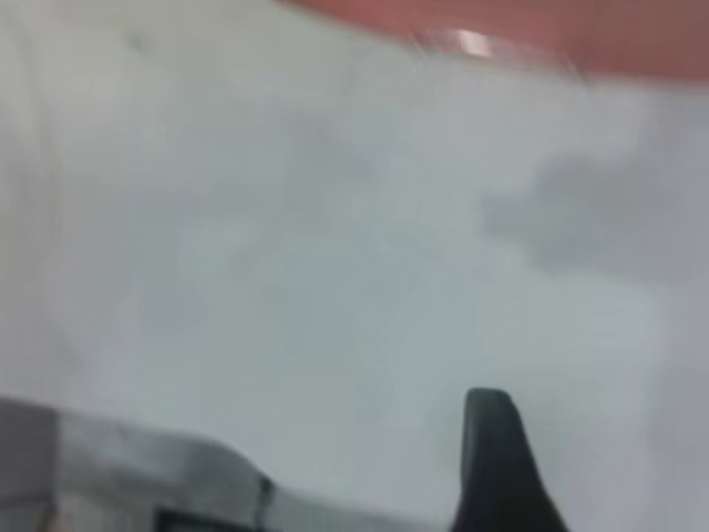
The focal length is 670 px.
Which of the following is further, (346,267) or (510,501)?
(346,267)

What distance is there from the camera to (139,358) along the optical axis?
427 mm

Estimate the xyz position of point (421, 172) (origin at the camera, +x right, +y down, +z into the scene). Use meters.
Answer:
(0.039, -0.053, 0.361)

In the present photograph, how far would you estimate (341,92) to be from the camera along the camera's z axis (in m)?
0.361

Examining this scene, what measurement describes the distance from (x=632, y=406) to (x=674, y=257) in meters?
0.084

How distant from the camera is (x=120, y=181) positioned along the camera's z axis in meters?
0.402

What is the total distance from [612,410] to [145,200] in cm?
29.1

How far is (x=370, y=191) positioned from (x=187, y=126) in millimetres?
111

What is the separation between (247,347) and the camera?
409 millimetres

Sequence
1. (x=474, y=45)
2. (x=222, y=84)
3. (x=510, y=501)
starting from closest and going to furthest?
1. (x=510, y=501)
2. (x=474, y=45)
3. (x=222, y=84)

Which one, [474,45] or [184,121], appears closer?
[474,45]

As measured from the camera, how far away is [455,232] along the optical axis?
1.197 ft

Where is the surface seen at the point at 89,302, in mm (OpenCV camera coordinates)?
(-163, 19, 426)

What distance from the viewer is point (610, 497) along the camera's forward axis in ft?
1.256

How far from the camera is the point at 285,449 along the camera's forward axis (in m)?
0.421

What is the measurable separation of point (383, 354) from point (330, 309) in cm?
4.0

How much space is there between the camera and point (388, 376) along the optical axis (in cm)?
39.4

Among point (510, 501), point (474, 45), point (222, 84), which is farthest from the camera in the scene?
point (222, 84)

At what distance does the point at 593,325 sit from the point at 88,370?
12.20 inches

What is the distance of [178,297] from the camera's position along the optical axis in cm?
41.1

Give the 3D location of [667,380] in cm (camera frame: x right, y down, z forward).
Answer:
(16.9, 5.8, 36.0)

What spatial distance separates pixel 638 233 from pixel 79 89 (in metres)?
0.320

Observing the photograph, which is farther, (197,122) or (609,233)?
(197,122)
